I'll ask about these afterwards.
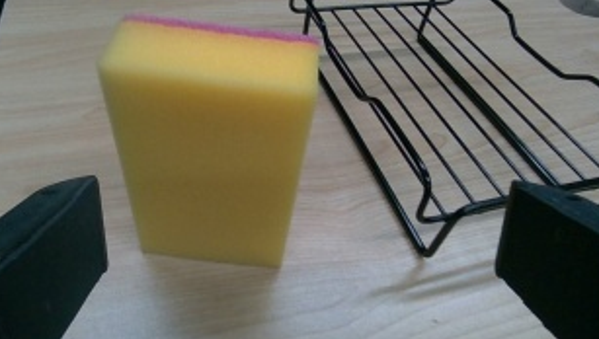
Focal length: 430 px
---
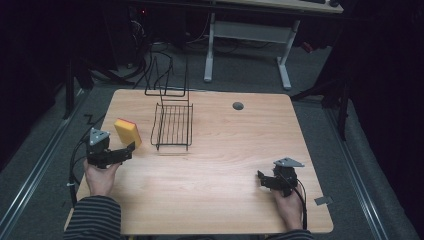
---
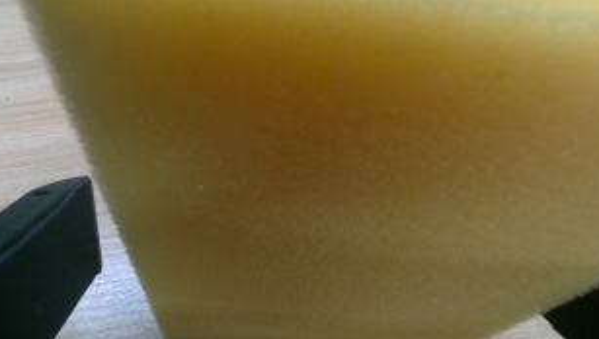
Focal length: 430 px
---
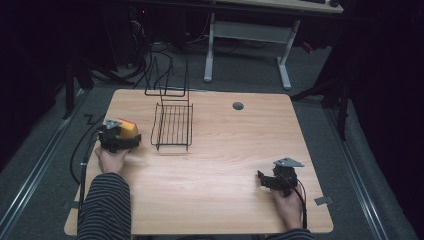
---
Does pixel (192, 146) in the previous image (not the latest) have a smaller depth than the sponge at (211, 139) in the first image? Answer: yes
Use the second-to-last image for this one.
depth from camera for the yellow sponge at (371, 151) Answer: about 4.2 cm
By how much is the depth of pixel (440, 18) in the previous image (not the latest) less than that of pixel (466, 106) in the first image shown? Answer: 29.1 cm
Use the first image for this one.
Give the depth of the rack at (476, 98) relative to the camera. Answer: about 32.6 cm
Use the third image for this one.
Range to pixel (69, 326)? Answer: about 11.0 cm
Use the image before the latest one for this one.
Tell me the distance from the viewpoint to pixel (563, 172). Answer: about 4.3 cm
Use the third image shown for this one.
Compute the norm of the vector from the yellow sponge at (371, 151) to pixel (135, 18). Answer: about 2.4 cm
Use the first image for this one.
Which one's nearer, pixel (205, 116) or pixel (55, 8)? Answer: pixel (205, 116)
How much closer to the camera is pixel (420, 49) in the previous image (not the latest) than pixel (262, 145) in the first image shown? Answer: 11.2 cm
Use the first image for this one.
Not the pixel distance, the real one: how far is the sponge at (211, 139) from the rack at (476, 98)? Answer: about 24.6 cm
